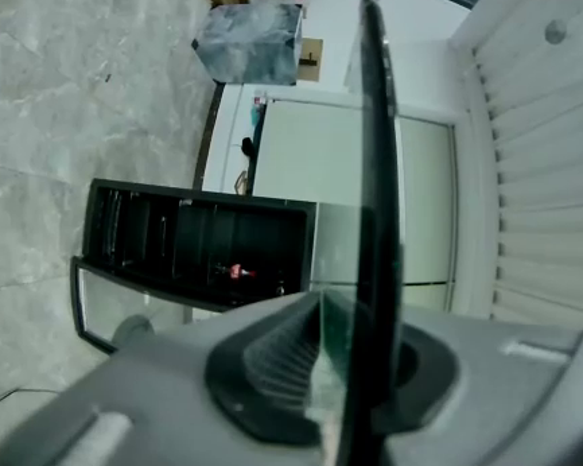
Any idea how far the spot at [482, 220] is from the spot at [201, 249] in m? A straight line from the spot at [482, 220] to the spot at [201, 249] would be 2.43 meters long.
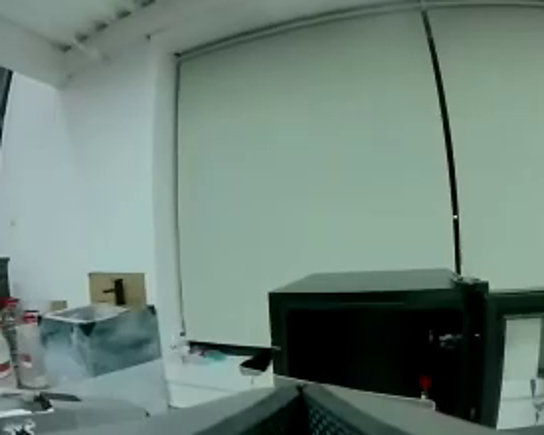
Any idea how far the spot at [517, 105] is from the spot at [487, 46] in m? A straight line from the spot at [517, 105] to the spot at [487, 46] would be 0.44 meters long.
